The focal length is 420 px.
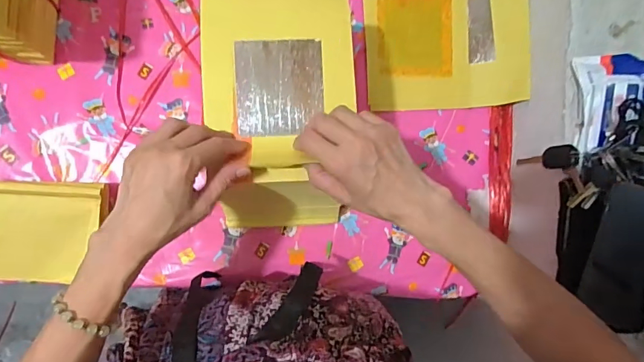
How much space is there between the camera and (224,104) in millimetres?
432

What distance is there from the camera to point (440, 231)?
0.367 m

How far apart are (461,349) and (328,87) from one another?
0.641m

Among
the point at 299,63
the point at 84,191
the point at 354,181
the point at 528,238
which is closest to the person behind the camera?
the point at 354,181

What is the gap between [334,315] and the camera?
1.488 feet

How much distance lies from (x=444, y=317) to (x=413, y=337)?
0.267 ft

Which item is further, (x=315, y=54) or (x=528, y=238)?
(x=528, y=238)

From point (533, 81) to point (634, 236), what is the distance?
0.248m

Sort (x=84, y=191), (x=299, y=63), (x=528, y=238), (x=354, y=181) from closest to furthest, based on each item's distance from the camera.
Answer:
(x=354, y=181)
(x=299, y=63)
(x=84, y=191)
(x=528, y=238)

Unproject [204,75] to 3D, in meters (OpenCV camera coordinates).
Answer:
(-0.123, -0.110, 0.429)

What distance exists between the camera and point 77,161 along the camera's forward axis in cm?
57.8

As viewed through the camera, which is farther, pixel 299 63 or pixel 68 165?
pixel 68 165

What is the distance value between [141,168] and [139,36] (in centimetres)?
34.2

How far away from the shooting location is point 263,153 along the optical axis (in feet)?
1.377

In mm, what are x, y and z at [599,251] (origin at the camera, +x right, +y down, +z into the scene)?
(407, 103, 627)

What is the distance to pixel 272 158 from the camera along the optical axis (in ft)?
1.366

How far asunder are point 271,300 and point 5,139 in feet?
1.446

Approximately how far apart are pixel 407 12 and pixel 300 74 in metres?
0.307

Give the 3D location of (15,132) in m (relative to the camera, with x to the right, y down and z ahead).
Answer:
(-0.428, -0.067, 0.565)

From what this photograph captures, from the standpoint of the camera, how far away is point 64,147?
57.6 centimetres

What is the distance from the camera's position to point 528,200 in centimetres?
62.8

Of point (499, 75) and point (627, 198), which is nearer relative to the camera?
point (627, 198)

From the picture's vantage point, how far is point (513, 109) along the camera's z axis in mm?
658
